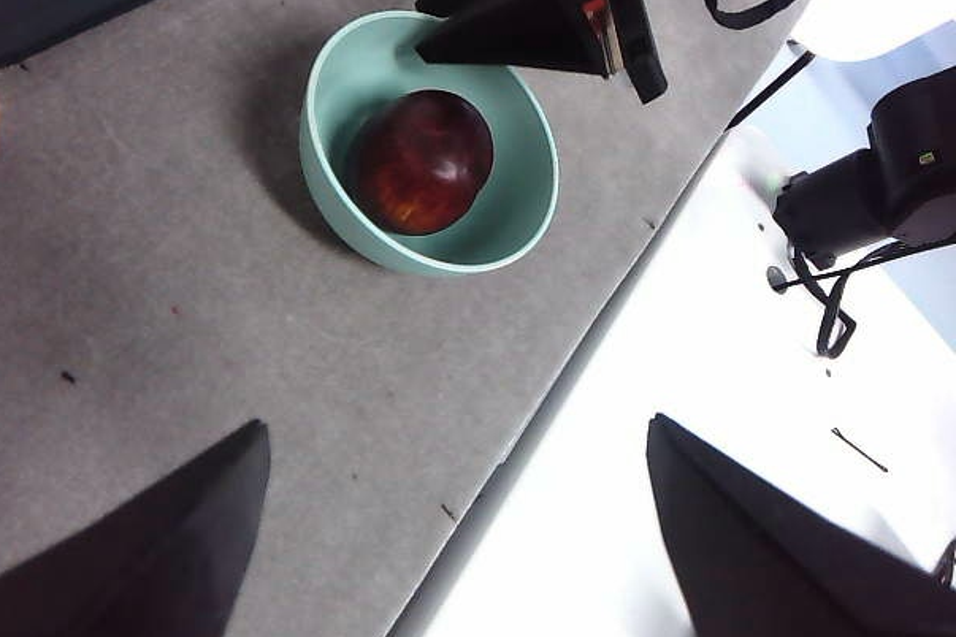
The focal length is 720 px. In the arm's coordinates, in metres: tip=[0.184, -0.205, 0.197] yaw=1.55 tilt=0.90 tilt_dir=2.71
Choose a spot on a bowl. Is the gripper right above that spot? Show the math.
Bowl: pixel (370, 65)
Where the gripper would land: (243, 530)
Offset right in the picture ≈ 0.022 m
Offset up in the picture ≈ 0.193 m
Picture right, in the arm's axes = (cos(yaw), sin(yaw)) = (cos(1.55), sin(1.55)) = (0.021, 1.000)
Picture up, in the arm's axes = (-sin(yaw), cos(yaw)) = (-1.000, 0.021)
Move = offset right × picture right + offset up × picture up = 0.022 × (0.021, 1.000) + 0.193 × (-1.000, 0.021) = (-0.193, 0.026) m
New position = tip + move = (0.184, -0.205) + (-0.193, 0.026) = (-0.009, -0.179) m
Length of the move = √((-0.193)² + 0.026²) = 0.195 m
Lined up (within 0.02 m)? 0.195 ≥ 0.02, so no
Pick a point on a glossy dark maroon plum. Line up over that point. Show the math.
Glossy dark maroon plum: pixel (422, 156)
Where the gripper would land: (243, 530)
Offset right in the picture ≈ 0.040 m
Offset up in the picture ≈ 0.139 m
Picture right, in the arm's axes = (cos(yaw), sin(yaw)) = (cos(1.55), sin(1.55)) = (0.021, 1.000)
Picture up, in the arm's axes = (-sin(yaw), cos(yaw)) = (-1.000, 0.021)
Move = offset right × picture right + offset up × picture up = 0.040 × (0.021, 1.000) + 0.139 × (-1.000, 0.021) = (-0.138, 0.043) m
New position = tip + move = (0.184, -0.205) + (-0.138, 0.043) = (0.046, -0.162) m
Length of the move = √((-0.138)² + 0.043²) = 0.145 m
Already lined up (within 0.02 m)? 0.145 ≥ 0.02, so no
